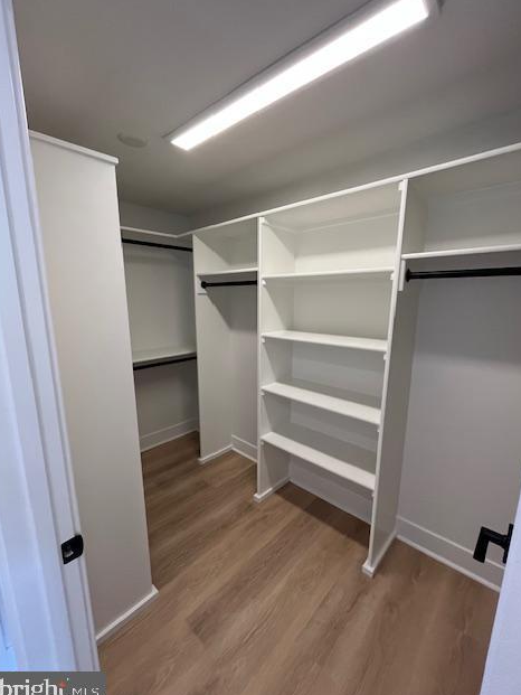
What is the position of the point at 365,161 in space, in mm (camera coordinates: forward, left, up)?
(1821, -654, 1159)

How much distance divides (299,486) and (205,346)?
59.5 inches

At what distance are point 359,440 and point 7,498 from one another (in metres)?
1.97

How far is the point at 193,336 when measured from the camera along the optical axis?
3356 mm

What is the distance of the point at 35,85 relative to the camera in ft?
3.93

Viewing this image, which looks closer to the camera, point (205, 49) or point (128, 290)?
point (205, 49)

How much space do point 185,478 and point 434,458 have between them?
6.67ft

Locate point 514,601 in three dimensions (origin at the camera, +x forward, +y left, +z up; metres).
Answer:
(0.45, -0.40, -0.40)

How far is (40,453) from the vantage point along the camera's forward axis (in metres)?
0.62

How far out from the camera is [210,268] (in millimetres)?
2608

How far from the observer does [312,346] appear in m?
2.26

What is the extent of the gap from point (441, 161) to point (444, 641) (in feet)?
7.98

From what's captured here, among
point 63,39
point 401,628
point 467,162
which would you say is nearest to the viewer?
point 63,39

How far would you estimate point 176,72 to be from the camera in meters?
1.12

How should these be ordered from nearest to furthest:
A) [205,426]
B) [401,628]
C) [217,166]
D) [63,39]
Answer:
[63,39] < [401,628] < [217,166] < [205,426]

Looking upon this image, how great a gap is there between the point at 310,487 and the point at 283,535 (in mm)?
532

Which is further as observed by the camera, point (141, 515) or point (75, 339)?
point (141, 515)

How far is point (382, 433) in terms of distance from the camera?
1.56 meters

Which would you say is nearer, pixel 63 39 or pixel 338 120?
pixel 63 39

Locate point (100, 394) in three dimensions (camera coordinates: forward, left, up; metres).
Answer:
(1.23, 0.69, -0.21)

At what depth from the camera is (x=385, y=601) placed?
156cm

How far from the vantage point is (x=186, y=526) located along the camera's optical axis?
2069 millimetres

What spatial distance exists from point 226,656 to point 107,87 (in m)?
2.57
